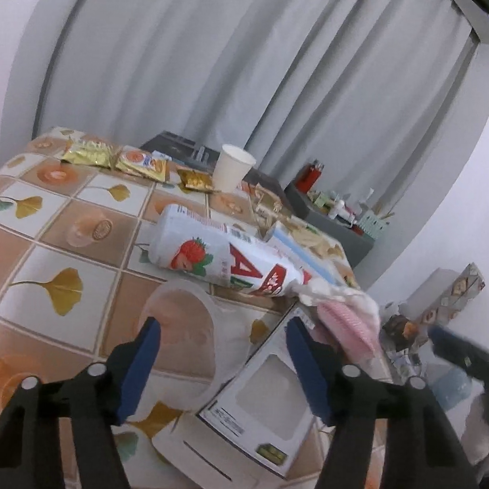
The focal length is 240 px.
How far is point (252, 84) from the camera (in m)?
0.79
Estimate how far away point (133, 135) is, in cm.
92.5
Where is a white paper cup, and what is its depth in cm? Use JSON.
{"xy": [234, 163], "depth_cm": 42.1}
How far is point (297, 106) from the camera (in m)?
0.88
